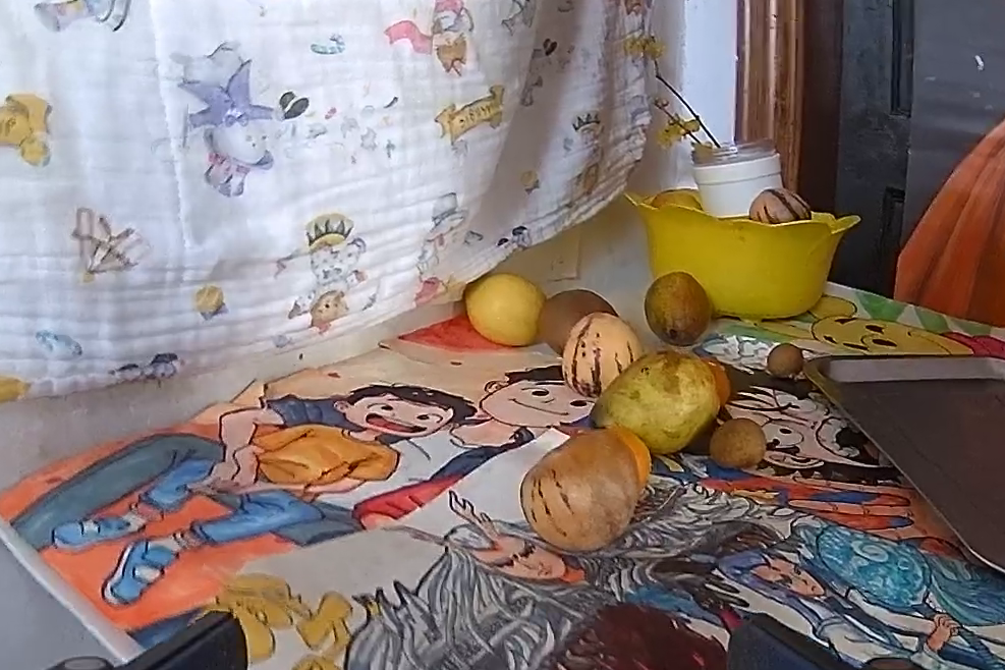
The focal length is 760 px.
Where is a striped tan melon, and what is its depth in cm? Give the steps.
Location: (583, 489)
Edge pixels: (530, 527), (633, 463)
Span in pixels = √((633 − 530)² + (527 − 463)²) = 121 px
Real span ≈ 4.6 cm
Depth = focal length × real span / span in pixels = 760 × 4.6 / 121 = 28.9 cm
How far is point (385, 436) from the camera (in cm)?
39.5
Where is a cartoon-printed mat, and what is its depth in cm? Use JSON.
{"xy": [380, 616], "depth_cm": 23.7}
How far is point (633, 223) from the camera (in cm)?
73.7
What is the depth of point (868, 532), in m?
0.309
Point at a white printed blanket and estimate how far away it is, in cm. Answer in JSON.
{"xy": [125, 36], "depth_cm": 27.0}
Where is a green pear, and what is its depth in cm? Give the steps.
Location: (660, 402)
Edge pixels: (625, 369), (694, 437)
Span in pixels = √((694 − 625)² + (437 − 369)²) = 97 px
Real span ≈ 4.8 cm
Depth = focal length × real span / span in pixels = 760 × 4.8 / 97 = 37.6 cm
